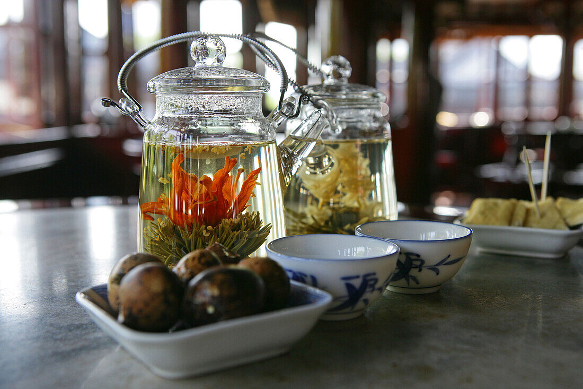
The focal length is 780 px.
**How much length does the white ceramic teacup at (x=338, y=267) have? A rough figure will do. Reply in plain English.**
Around 7 centimetres, longest side.

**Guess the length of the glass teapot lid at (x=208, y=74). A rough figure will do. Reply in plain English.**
That's around 8 centimetres.

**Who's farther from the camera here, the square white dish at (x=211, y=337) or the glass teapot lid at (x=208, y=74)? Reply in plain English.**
The farther one is the glass teapot lid.

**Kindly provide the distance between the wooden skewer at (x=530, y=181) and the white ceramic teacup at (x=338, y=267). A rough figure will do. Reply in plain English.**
It's about 26 centimetres.

